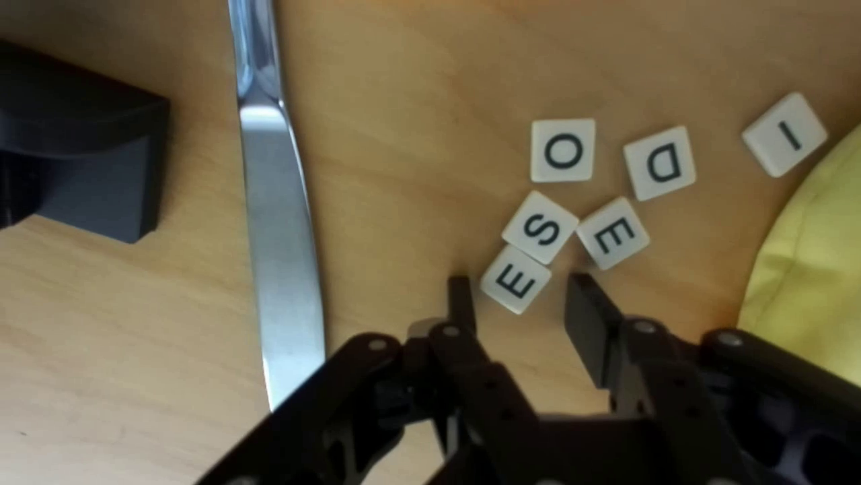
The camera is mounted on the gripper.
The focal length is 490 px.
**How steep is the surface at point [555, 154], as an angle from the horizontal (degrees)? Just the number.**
2

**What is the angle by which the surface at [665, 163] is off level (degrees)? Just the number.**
0

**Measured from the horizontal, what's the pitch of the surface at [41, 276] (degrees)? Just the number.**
0

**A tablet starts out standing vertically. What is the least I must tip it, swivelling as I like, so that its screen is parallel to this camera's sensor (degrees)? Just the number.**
71

